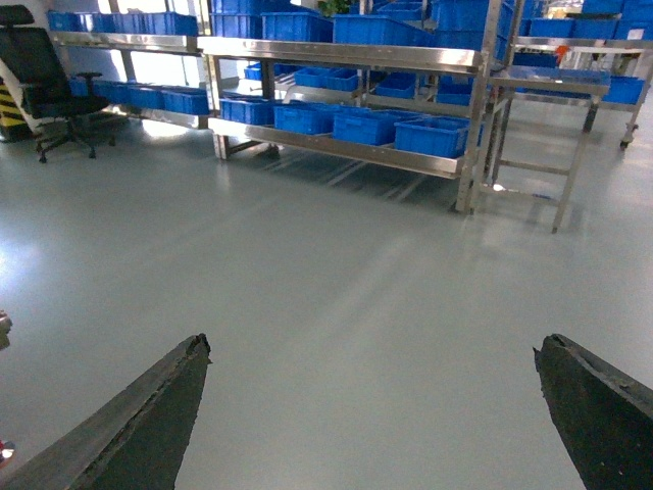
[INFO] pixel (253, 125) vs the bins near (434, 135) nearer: the bins near (434, 135)
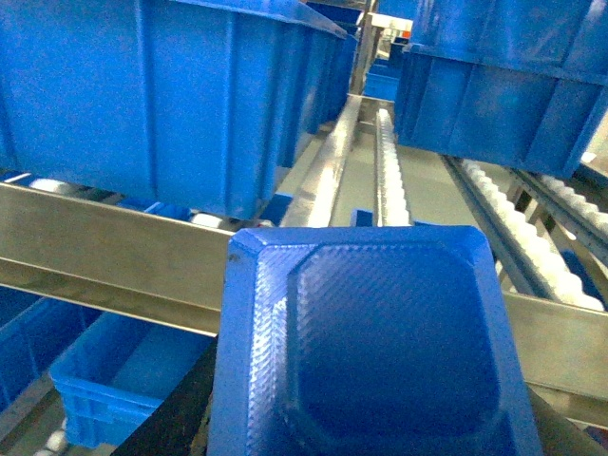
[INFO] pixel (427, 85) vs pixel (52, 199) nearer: pixel (52, 199)
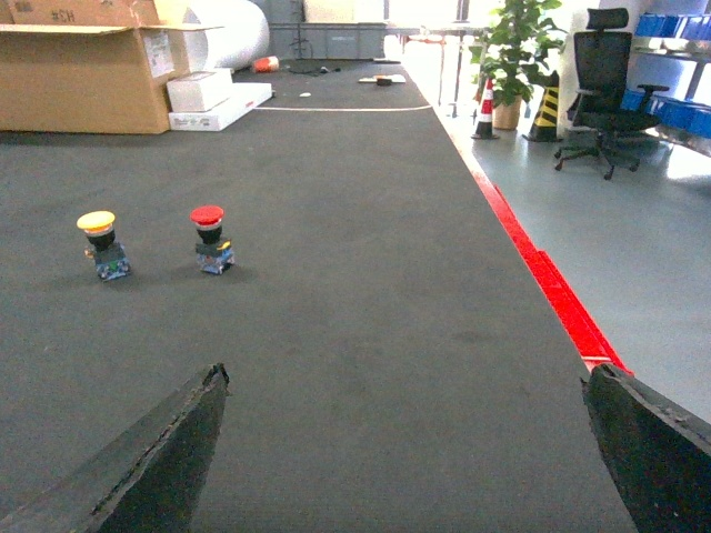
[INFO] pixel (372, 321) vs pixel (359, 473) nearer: pixel (359, 473)
